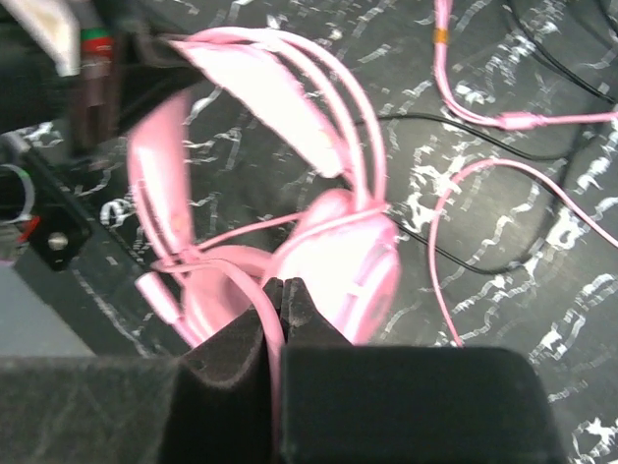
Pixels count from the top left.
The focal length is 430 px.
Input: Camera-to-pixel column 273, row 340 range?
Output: About 9.1 cm.
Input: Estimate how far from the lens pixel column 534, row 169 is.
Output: Close to 36.2 cm.
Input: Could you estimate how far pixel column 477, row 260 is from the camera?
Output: Roughly 38.0 cm.
